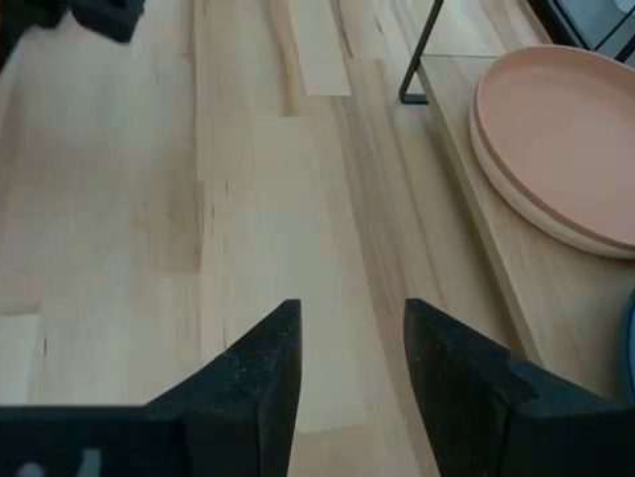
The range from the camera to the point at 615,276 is 27.6 cm.
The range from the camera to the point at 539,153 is 31.4 cm.
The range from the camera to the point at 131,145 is 32.5 cm.
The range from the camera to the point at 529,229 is 28.2 cm.
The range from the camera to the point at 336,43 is 42.2 cm.
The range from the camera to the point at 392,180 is 34.5 cm.
